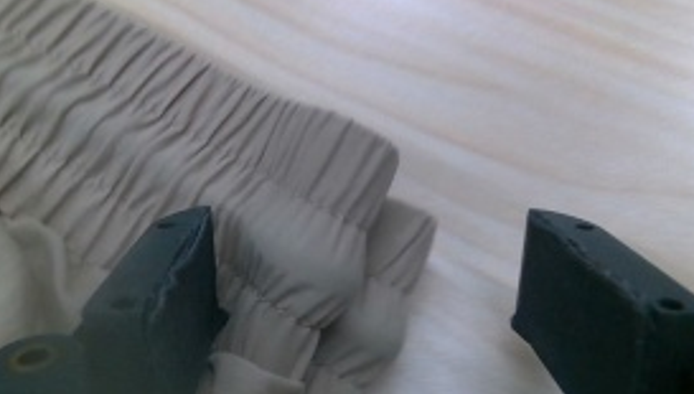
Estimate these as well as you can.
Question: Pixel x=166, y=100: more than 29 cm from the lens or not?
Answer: No

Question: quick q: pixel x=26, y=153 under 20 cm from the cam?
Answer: Yes

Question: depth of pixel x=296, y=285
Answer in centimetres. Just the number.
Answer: 9.5

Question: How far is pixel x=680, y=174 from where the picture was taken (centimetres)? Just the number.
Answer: 13.2

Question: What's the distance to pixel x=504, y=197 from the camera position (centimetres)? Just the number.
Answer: 13.0

